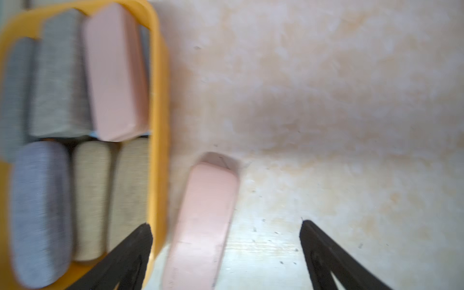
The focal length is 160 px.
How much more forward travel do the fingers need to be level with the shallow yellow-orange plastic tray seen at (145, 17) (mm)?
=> 214 mm
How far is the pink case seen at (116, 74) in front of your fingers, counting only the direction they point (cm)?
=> 16.1 cm
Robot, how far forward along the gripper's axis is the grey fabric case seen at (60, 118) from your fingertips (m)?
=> 0.137 m
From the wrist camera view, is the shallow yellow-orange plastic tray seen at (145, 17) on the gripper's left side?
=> yes
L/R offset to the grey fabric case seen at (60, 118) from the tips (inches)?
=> left 8.6 in
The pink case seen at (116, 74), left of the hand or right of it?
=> left
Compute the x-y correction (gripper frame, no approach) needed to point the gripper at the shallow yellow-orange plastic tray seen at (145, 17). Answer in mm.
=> left 118 mm / up 132 mm
